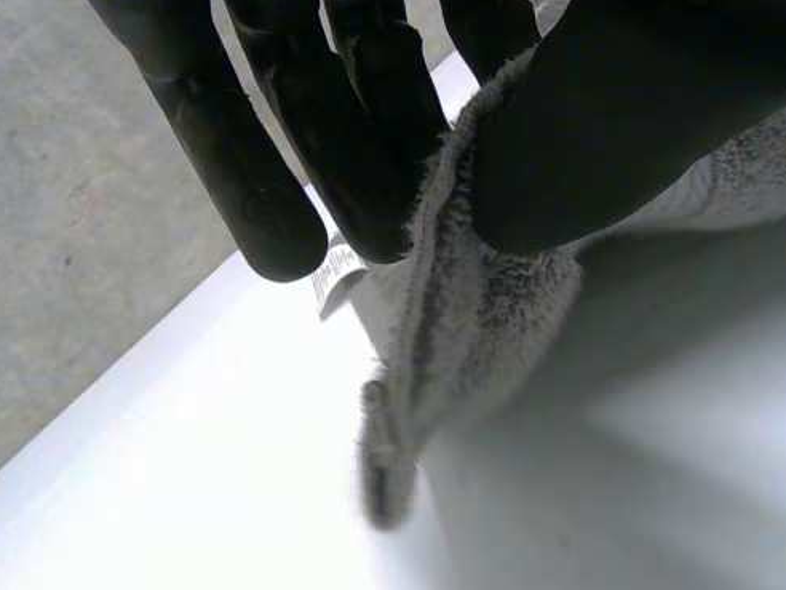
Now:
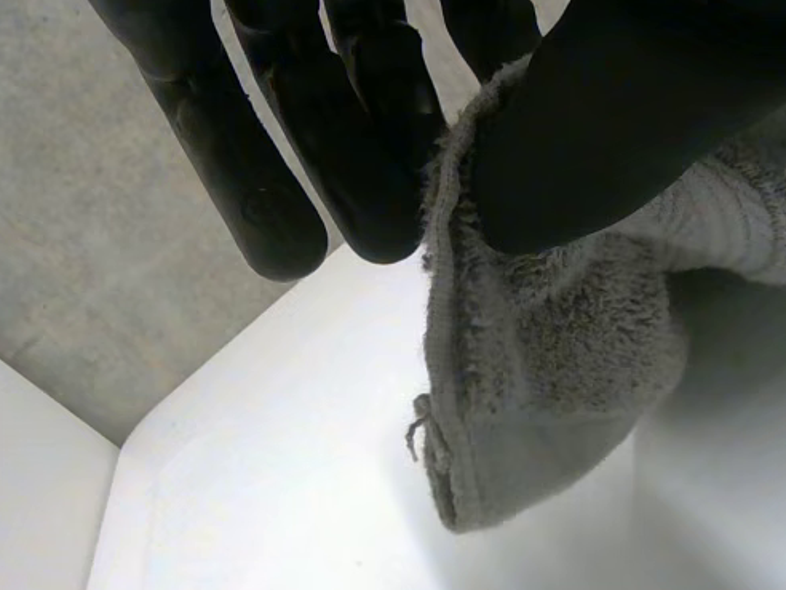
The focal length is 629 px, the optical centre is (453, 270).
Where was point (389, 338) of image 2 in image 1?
[140, 468]
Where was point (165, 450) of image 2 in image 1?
out of view
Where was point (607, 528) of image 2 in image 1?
out of view
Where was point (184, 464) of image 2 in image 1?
out of view
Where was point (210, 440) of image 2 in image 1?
out of view
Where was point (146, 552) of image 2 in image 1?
out of view
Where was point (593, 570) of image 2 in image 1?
out of view
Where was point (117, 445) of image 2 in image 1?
out of view
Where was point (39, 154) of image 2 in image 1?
out of view
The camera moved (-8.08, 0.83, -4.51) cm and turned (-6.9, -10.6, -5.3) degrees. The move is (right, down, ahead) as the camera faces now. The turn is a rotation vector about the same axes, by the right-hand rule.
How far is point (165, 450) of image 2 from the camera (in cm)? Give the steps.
In image 1: out of view, so can't triangulate
Depth by eye ≈ 58.6 cm
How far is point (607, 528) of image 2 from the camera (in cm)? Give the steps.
In image 1: out of view, so can't triangulate
Depth by eye ≈ 23.8 cm
